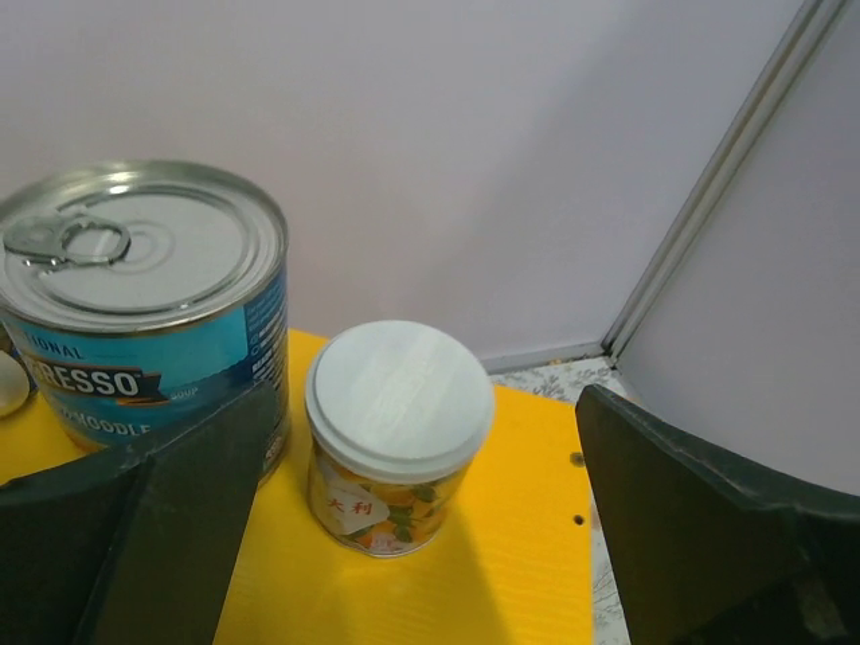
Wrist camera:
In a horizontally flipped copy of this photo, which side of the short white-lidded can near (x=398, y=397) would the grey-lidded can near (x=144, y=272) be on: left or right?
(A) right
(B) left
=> (A) right
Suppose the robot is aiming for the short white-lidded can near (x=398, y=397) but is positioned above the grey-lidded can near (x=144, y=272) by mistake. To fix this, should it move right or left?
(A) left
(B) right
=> (B) right
